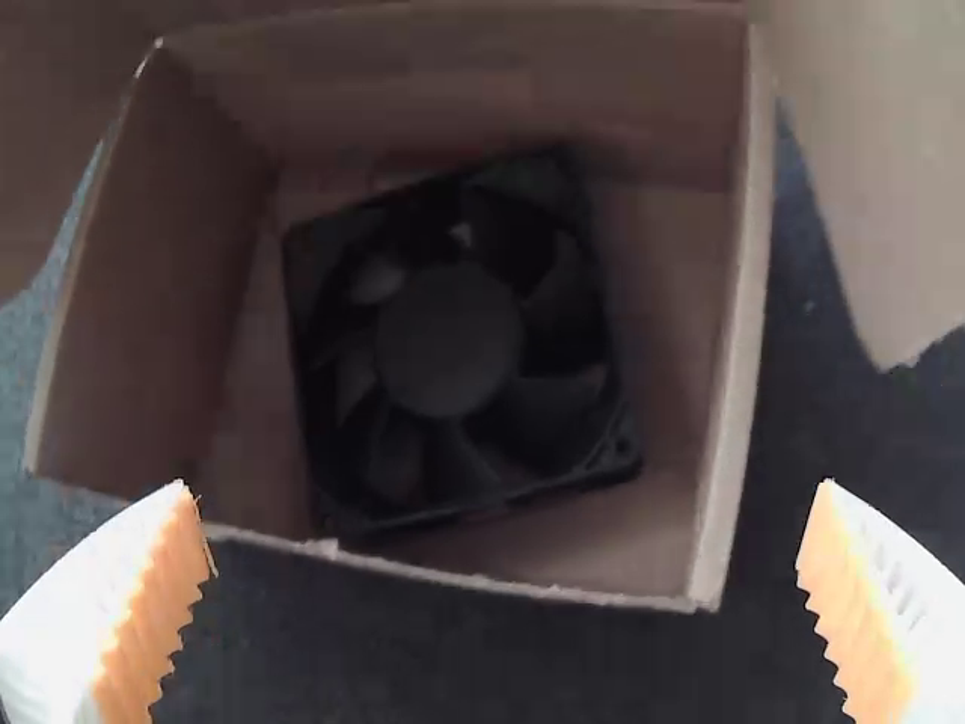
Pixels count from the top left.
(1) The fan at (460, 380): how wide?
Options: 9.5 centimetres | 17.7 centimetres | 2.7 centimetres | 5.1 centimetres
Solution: 9.5 centimetres
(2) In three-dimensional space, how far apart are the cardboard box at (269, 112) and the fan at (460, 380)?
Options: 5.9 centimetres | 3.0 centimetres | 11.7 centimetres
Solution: 11.7 centimetres
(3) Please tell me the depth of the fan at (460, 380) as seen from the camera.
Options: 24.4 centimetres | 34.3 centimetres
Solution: 24.4 centimetres
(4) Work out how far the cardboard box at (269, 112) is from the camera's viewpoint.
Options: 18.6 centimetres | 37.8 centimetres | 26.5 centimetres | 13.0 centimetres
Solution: 26.5 centimetres
